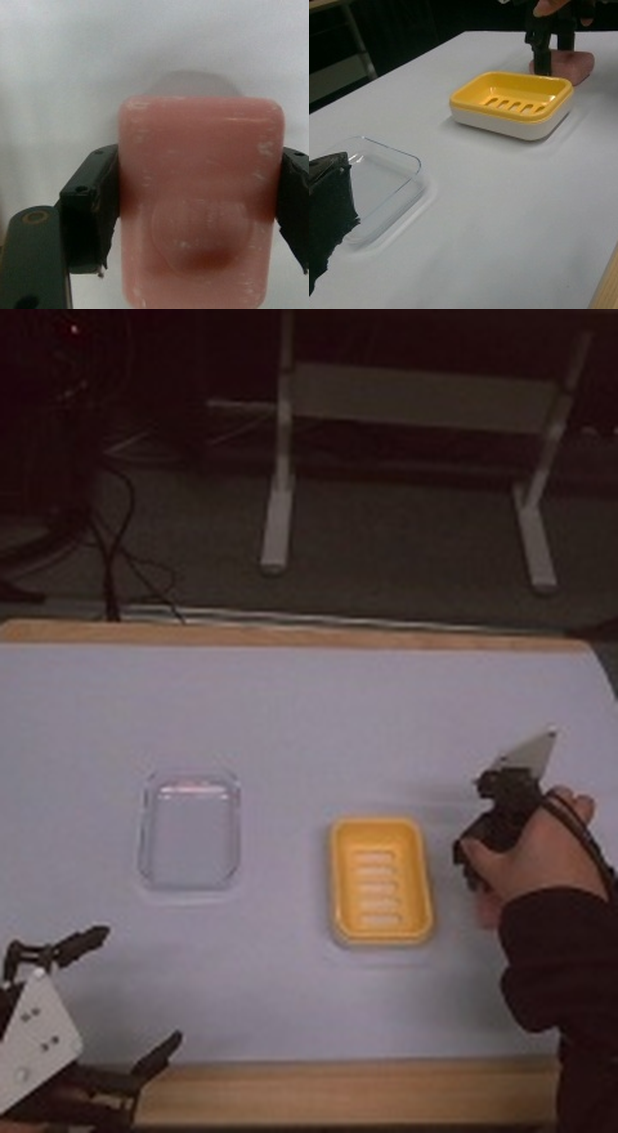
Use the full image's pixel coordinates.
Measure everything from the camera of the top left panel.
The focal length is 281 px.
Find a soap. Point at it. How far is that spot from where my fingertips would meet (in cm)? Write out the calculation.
Where the fingertips would meet: pixel (189, 170), depth ≈ 11.2 cm
Soap: pixel (201, 198), depth ≈ 8.0 cm
Ahead = object depth - fingertip depth = 8.0 - 11.2 = -3.2 cm
Right of the fingertips ≈ 0.1 cm
Down from the fingertips ≈ 0.6 cm
Total distance = √(ahead² + right² + down²) = √((-3.2)² + 0.1² + 0.6²) = 3.3 cm
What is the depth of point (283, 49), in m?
0.111
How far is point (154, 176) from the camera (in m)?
0.080
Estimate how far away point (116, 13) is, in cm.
10.2
